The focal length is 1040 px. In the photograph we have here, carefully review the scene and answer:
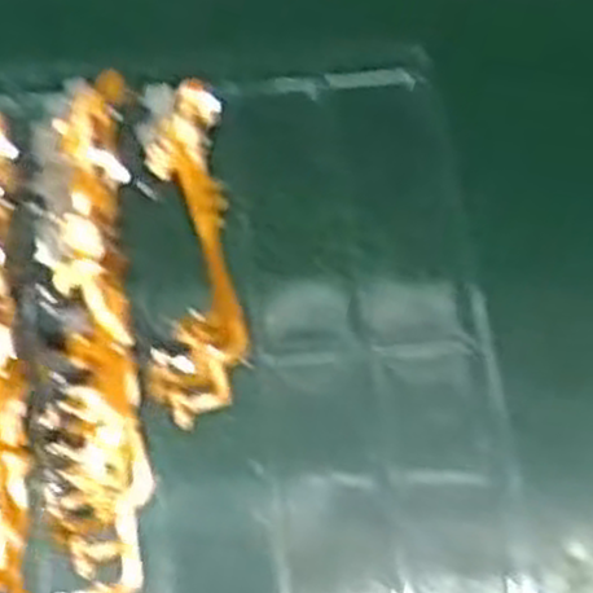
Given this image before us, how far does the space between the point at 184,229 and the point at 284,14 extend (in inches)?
4.61

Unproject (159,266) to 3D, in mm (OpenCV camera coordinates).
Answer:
(-53, -12, 403)

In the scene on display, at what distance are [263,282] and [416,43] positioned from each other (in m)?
0.137

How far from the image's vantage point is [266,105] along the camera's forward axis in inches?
17.70

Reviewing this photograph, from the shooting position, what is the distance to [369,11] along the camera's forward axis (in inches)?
18.75

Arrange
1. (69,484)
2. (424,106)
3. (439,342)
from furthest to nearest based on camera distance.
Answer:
(424,106), (439,342), (69,484)

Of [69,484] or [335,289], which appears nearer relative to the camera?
[69,484]

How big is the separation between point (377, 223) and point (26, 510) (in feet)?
0.594

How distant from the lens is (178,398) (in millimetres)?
379

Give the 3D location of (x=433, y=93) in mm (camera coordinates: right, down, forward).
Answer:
(57, -84, 459)

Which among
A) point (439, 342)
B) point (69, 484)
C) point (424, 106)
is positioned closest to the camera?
point (69, 484)

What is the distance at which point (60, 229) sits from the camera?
39.9 centimetres

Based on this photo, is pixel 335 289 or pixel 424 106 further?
pixel 424 106

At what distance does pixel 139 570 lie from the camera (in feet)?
1.142

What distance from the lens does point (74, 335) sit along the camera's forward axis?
381 millimetres

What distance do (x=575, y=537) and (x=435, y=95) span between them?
194 millimetres

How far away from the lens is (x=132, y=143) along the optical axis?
0.427 m

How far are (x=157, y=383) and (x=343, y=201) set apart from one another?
11.2 centimetres

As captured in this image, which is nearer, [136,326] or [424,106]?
[136,326]

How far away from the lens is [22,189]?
16.12 inches

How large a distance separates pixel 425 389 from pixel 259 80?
0.154 m

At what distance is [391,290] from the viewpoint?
1.352 ft

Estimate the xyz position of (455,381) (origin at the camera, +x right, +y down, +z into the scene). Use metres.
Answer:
(0.060, 0.033, 0.397)
